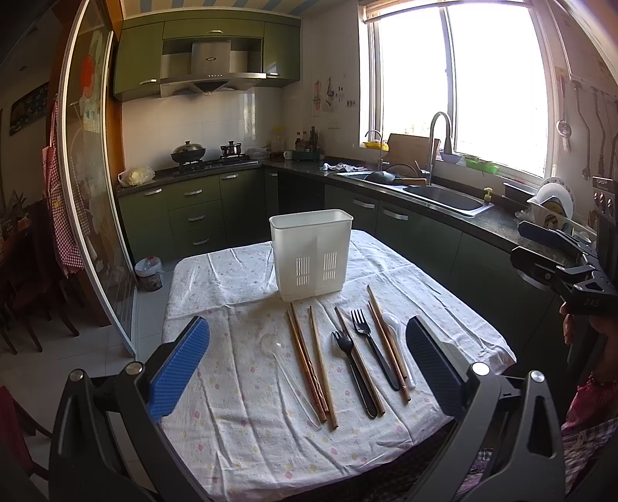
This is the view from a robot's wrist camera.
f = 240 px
**For this image, is the camera closer to point 214,134 or not, when compared with point 376,173? Answer yes or no.**
No

**How far away from the viewer does point 397,231 sit?**
The depth of point 397,231 is 0.92m.

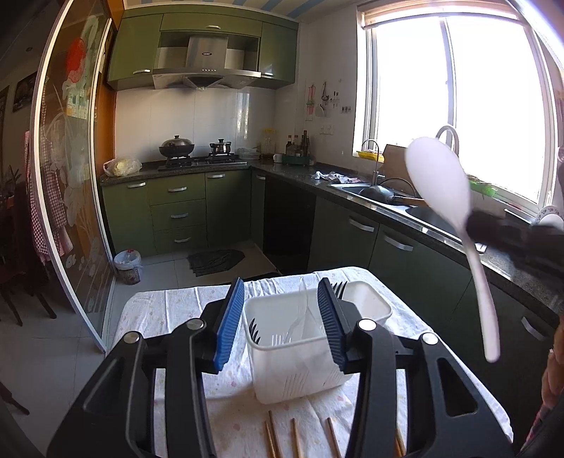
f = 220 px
**For this image, is the camera closer to point 302,104 or not, when compared with point 136,168? Answer yes or no.**
No

**How far away from the viewer does point 280,270 sit?**
The depth of point 280,270 is 1.58m.

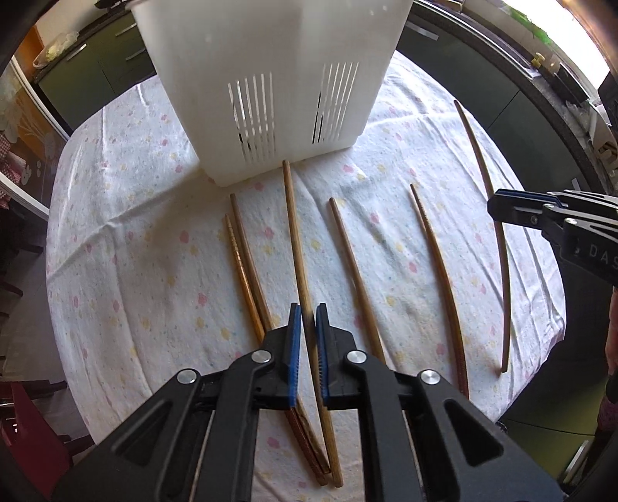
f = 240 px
**For this image, is the camera closer to point 208,242 or not, when compared with point 284,110? Answer yes or no.**
No

**How far away from the viewer does point 481,184 sit?**
The depth of point 481,184 is 0.20m.

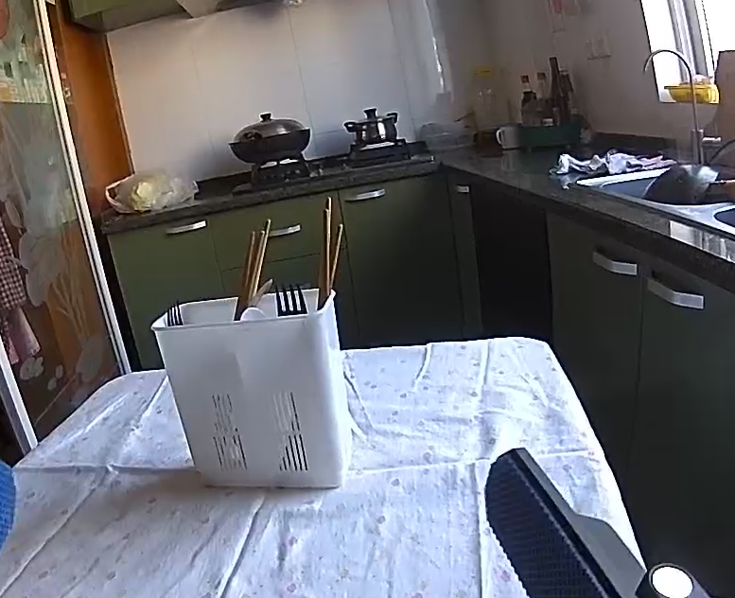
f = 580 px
**For this image, is the camera closer to point 213,450 or not, when compared with point 167,444? Answer yes or no.**
Yes

**How far away from the viewer does point 553,322 sit?**
The depth of point 553,322 is 1.27m.

